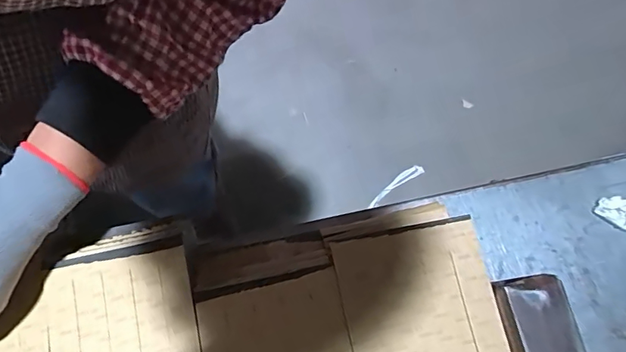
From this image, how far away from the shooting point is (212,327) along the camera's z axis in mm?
305

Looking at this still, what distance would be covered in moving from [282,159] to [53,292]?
0.992m

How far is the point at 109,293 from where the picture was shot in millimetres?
304

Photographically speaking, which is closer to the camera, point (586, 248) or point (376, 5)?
point (586, 248)

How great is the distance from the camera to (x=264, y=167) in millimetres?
1257

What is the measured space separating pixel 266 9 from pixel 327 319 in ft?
0.733

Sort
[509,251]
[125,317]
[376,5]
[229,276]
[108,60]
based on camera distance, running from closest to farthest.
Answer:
1. [108,60]
2. [125,317]
3. [229,276]
4. [509,251]
5. [376,5]

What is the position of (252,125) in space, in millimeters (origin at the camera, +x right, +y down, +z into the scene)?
(-177, -141, 1286)

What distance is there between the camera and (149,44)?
0.928 ft

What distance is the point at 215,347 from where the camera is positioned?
302 millimetres

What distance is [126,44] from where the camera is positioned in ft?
0.932

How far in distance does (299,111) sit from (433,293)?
1.064 m

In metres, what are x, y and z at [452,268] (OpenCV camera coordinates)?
(0.096, 0.065, 0.323)

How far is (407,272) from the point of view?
0.321 meters

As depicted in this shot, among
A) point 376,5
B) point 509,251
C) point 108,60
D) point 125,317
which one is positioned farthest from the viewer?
point 376,5

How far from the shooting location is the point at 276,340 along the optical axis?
1.015ft

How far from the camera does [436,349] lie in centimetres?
31.1

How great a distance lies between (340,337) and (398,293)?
5.0 centimetres

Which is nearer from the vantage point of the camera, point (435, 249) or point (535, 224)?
point (435, 249)

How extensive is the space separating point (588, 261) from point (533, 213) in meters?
0.058

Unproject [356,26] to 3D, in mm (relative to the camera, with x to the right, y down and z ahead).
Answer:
(186, -666, 2074)

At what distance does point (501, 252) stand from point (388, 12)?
1.896m

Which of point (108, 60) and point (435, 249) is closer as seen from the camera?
point (108, 60)
